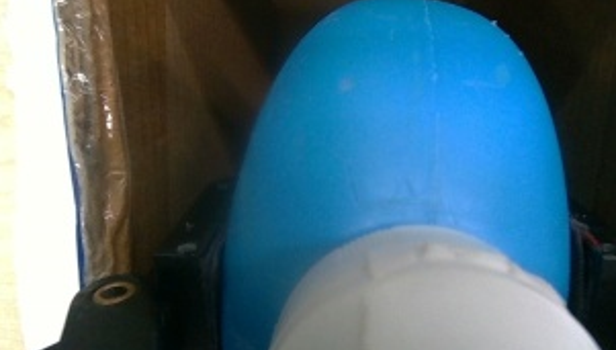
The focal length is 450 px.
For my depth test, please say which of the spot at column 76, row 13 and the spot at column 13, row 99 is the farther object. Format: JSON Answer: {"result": "spot at column 13, row 99"}
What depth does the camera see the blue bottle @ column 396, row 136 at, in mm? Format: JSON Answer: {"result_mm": 72}
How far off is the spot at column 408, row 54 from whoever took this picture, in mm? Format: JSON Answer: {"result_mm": 76}
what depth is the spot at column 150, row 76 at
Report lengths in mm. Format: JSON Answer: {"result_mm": 83}
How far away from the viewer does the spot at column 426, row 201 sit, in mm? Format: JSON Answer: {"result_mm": 70}
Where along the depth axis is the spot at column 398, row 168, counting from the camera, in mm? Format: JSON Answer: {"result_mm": 71}
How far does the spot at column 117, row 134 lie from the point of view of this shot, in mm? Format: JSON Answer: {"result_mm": 72}
